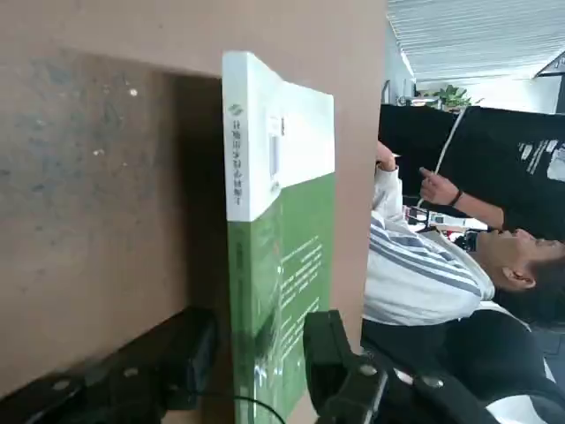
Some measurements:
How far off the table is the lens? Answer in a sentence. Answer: It's 10.7cm up.
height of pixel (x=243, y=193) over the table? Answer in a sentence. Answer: Its height is 3.8cm.
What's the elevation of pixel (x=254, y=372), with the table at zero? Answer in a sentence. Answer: Its height is 3.9cm.
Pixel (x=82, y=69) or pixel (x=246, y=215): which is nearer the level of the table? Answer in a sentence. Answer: Pixel (x=82, y=69) is lower.
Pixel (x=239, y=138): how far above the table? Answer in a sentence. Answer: It's 3.7cm up.
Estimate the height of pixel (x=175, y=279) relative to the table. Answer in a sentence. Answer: It's 0.0cm up.
